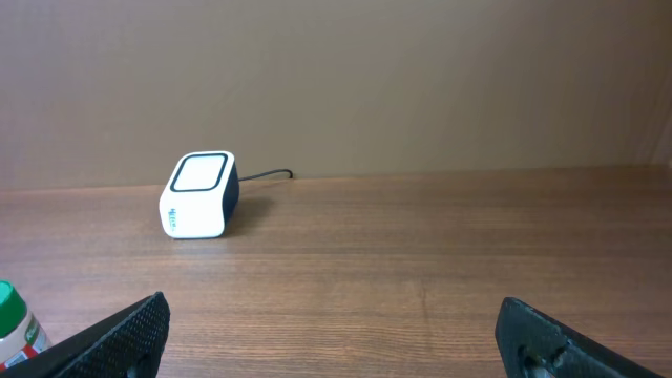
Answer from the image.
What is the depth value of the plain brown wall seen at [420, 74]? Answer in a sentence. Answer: The camera depth at the plain brown wall seen at [420, 74] is 544 mm.
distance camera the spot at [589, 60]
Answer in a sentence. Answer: The distance between the camera and the spot at [589, 60] comes out to 520 mm.
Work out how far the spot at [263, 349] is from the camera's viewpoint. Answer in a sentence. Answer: Measured from the camera, the spot at [263, 349] is 303 mm away.
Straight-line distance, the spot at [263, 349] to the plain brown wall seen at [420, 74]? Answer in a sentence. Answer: The 3D distance between the spot at [263, 349] and the plain brown wall seen at [420, 74] comes to 453 mm.
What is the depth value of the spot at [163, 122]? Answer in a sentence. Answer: The spot at [163, 122] sits 606 mm from the camera.
